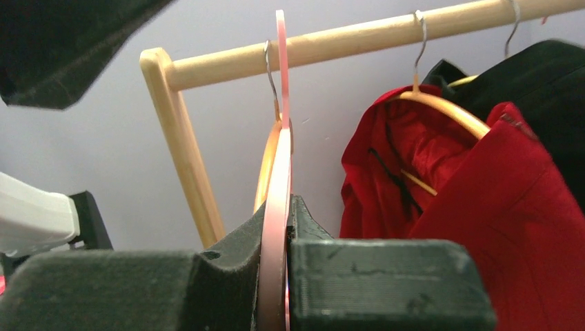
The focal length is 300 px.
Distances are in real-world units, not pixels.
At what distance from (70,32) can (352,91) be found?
0.497m

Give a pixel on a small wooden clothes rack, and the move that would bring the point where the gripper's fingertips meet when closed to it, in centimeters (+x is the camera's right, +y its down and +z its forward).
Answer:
[345,45], offset (5.3, -13.5, 14.3)

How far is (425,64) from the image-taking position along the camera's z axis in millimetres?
538

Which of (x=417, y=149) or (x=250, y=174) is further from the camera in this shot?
(x=250, y=174)

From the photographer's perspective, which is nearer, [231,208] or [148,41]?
[148,41]

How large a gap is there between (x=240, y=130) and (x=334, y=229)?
27.8 cm

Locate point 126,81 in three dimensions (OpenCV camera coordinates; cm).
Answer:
(-29.5, -14.2, 51.2)

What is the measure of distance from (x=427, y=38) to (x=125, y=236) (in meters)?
0.614

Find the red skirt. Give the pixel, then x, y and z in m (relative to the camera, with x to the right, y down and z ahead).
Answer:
[483, 207], at (0.133, 0.032, 0.214)

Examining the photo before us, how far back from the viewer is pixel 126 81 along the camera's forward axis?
511 millimetres

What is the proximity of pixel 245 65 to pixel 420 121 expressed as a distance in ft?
0.706

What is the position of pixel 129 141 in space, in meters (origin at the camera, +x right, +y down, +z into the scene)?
(-0.306, -0.042, 0.539)

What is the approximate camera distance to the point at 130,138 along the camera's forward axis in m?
0.539

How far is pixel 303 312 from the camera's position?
1.16 inches

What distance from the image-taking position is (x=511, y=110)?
0.205 m

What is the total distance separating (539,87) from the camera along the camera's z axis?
0.824 ft

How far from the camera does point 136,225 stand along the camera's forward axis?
1.915 feet

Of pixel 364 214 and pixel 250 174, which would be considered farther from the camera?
pixel 250 174

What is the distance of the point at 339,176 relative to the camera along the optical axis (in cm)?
59.1

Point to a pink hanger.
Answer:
(278, 187)
